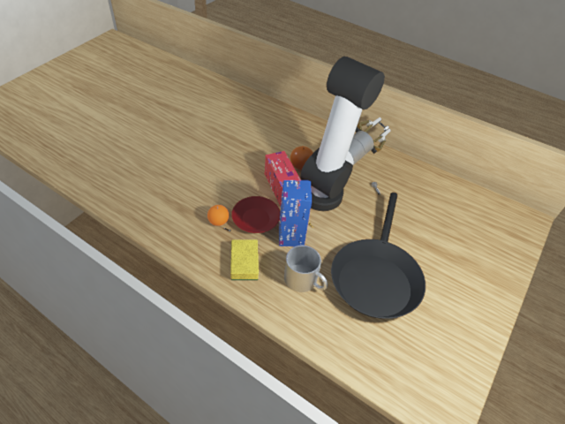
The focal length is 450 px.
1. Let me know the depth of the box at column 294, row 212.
1.16 m
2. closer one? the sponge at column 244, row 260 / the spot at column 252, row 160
the sponge at column 244, row 260
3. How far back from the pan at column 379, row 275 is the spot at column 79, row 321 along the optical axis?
0.31 m
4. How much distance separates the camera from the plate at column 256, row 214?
1.33 m
